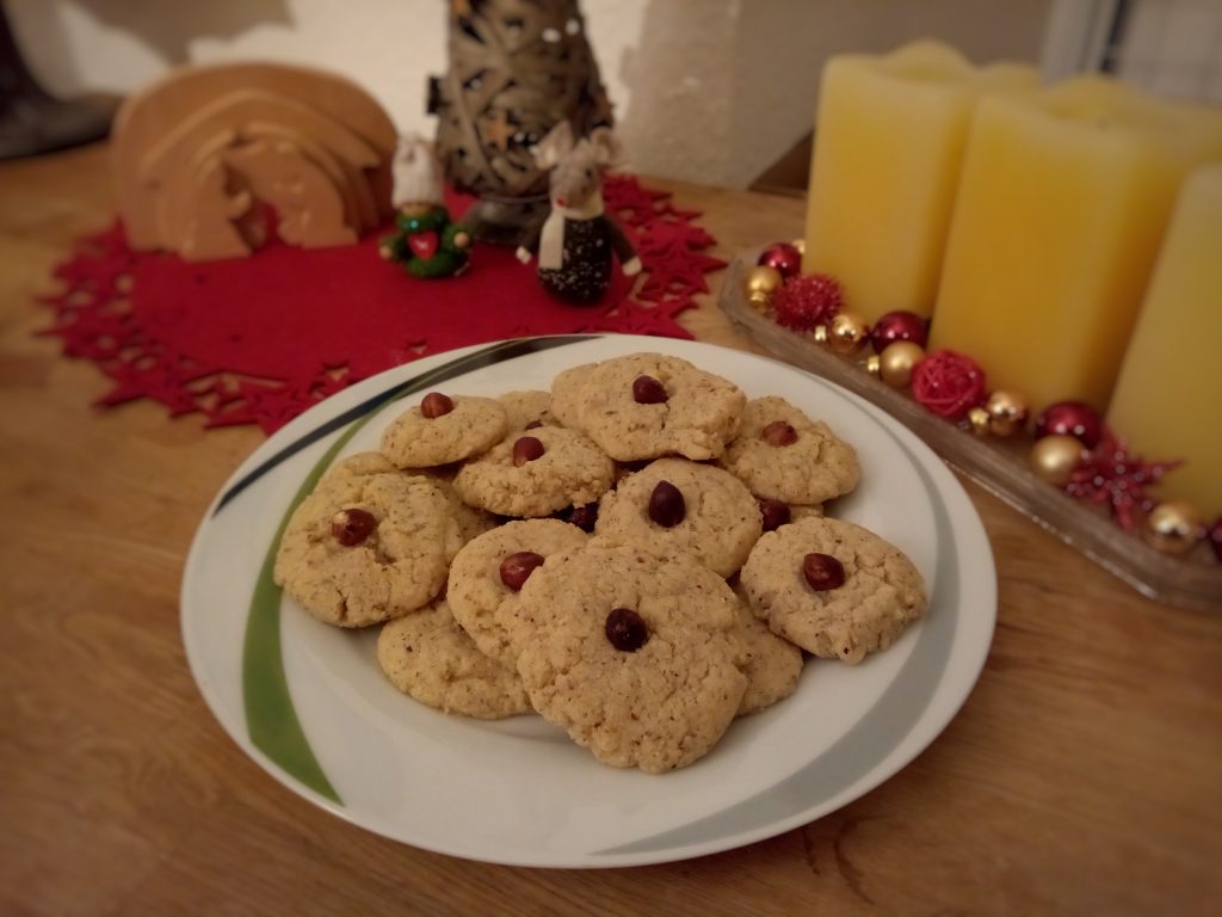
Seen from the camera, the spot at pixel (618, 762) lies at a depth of 14.1 inches.
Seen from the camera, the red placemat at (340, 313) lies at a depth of 24.3 inches.
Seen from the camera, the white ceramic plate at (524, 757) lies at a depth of 14.4 inches.
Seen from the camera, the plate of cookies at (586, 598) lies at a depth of 15.0 inches.
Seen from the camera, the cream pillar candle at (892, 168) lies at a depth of 20.0 inches.
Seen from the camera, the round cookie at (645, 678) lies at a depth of 14.4 inches.
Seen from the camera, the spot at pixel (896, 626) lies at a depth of 15.1 inches.
